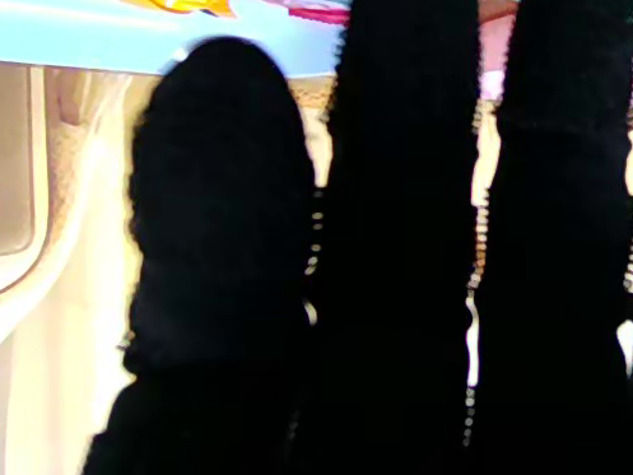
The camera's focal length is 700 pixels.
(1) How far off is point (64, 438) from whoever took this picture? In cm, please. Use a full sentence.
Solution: The estimated depth of point (64, 438) from the camera is 43.4 cm.
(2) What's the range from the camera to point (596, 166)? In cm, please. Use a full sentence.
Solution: Point (596, 166) appears at a camera distance of 9.4 cm.
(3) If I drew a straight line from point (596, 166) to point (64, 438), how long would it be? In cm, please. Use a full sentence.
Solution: As the crow flies, point (596, 166) to point (64, 438) is 39.7 cm.
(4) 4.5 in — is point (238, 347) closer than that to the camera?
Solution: Yes.
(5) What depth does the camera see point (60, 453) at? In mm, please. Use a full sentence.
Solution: From where the picture was taken, point (60, 453) is about 431 mm away.
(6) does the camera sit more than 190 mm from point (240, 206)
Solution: No.
